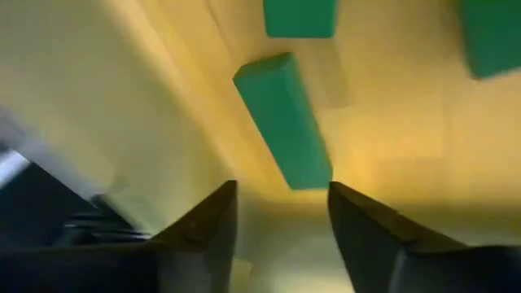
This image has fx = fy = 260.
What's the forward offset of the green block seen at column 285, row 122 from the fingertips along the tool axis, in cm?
The green block seen at column 285, row 122: 2.4 centimeters.
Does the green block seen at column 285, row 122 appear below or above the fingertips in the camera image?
In the camera image, the green block seen at column 285, row 122 is above the fingertips.
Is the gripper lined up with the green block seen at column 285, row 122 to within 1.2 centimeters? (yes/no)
No.
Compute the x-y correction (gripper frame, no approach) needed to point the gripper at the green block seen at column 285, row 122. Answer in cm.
It's 0.2 centimeters left and 2.3 centimeters up in the gripper's frame.
